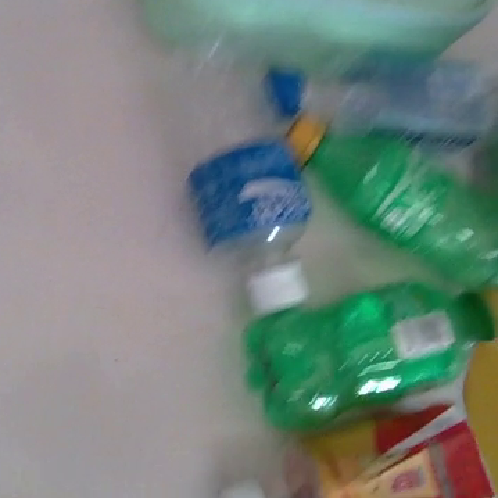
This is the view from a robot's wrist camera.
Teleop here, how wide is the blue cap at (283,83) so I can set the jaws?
approximately 2.3 cm
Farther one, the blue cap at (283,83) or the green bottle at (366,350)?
the blue cap
